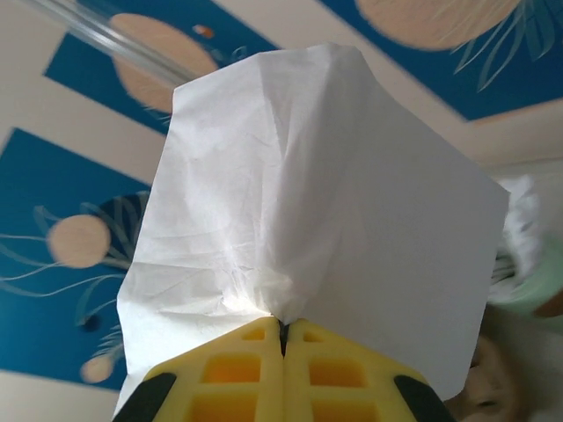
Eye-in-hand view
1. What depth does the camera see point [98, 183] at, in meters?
0.674 meters.
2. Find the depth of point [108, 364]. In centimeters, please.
I'd say 68.1 centimeters.
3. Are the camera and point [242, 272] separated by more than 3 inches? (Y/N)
Y
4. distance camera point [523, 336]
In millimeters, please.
Approximately 467 millimeters.
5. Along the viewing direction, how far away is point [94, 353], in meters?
Somewhere near 0.671 meters.
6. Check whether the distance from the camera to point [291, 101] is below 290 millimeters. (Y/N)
Y
